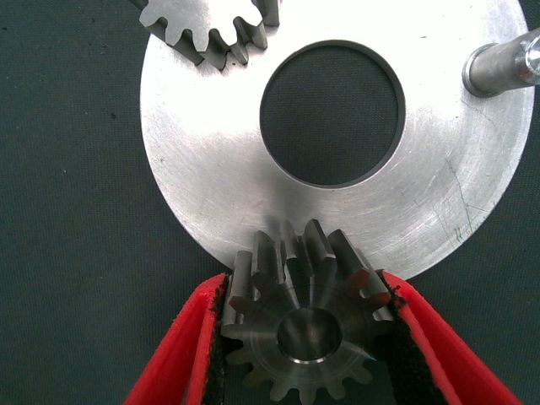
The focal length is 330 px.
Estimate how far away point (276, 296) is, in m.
0.07
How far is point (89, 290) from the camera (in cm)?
13.9
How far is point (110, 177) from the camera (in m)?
0.13
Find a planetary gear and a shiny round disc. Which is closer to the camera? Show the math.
Planetary gear: pixel (308, 333), depth ≈ 7.9 cm
Shiny round disc: pixel (212, 177), depth ≈ 12.2 cm
Depths: 7.9 < 12.2
Closer: planetary gear
